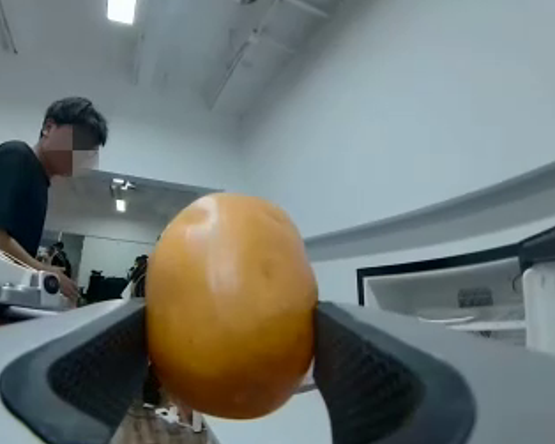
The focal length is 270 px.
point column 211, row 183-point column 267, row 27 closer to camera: Point column 267, row 27.
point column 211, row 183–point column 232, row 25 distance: 157 centimeters.
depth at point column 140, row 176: 233 centimeters.
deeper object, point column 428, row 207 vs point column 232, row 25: Point column 232, row 25.
